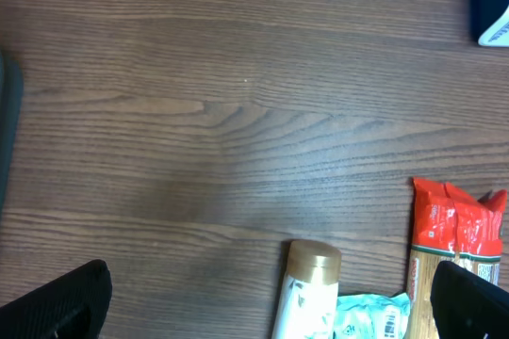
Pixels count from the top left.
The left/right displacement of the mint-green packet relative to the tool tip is 0.098 m right.
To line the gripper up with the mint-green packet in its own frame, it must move 0.172 m down.
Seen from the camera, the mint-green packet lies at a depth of 0.281 m.
